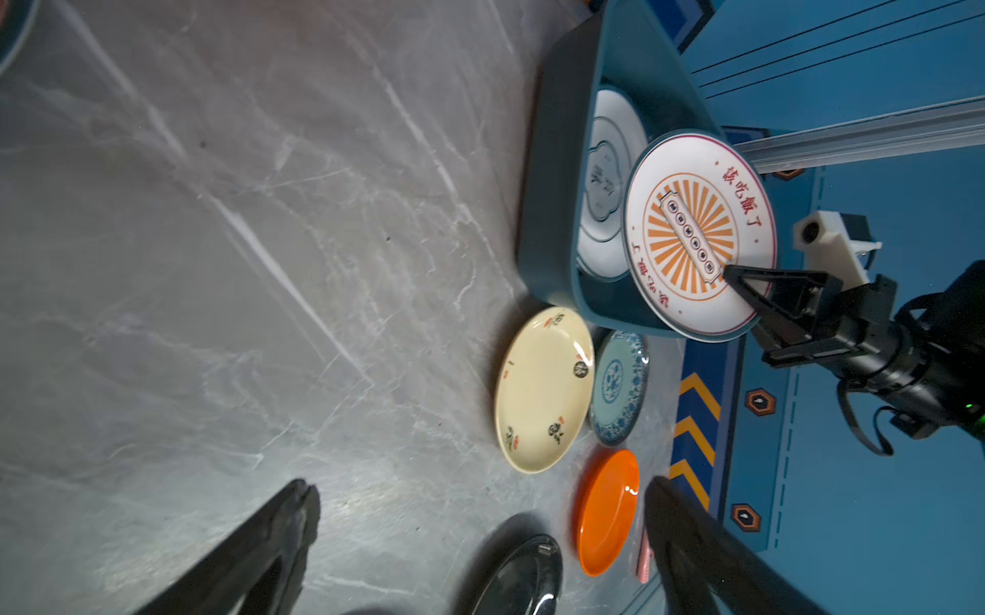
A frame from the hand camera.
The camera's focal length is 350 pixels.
> Of the cream plate at x=699, y=214 and the teal-patterned plate at x=621, y=364, which is farther away from the fingertips on the gripper?
the teal-patterned plate
> Determine whether the plastic bin at x=617, y=49 lies to the right or left of the gripper in image coordinates.
right
> Using the teal-patterned plate at x=621, y=364 as the baseline, is the plastic bin at x=617, y=49 closer to the camera or farther from it?
closer
> To put the teal-patterned plate at x=621, y=364 at the plastic bin at x=617, y=49, which way in the frame must it move? Answer with up or down.
up
